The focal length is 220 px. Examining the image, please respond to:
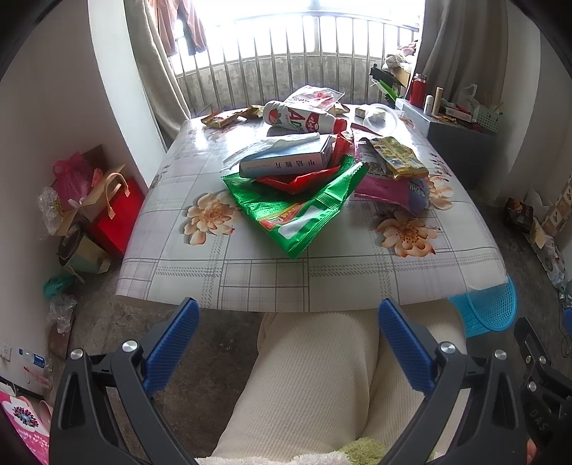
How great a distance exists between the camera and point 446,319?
7.85 inches

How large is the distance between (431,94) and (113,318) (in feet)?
6.06

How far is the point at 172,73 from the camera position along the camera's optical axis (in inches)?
37.46

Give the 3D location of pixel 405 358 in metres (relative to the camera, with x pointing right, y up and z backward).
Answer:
(0.051, -0.050, -0.074)

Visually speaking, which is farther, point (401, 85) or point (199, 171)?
point (401, 85)

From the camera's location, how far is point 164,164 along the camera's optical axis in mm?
439

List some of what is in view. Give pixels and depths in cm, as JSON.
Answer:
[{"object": "gold packet", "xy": [397, 158], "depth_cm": 27.5}, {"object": "boxed packet", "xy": [286, 161], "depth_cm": 29.0}, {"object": "bottle", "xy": [301, 118], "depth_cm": 41.8}, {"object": "tabletop", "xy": [357, 276], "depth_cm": 22.8}, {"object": "green wrapper", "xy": [299, 210], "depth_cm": 23.6}, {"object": "red wrapper", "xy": [297, 180], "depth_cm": 24.8}]

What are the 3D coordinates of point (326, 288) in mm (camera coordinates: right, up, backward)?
(42, -50, -224)

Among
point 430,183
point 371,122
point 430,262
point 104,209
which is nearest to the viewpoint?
point 430,262

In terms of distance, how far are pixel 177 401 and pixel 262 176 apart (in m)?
0.71

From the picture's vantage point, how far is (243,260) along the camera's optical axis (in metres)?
0.25

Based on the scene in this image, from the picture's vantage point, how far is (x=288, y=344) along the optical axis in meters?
0.20

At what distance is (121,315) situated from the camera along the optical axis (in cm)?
68.9

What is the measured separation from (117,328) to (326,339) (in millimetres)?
896

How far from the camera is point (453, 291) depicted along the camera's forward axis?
0.20 m

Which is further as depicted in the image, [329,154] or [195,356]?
[195,356]

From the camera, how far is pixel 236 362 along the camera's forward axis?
23.28 inches

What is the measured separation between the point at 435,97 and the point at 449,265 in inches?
40.34
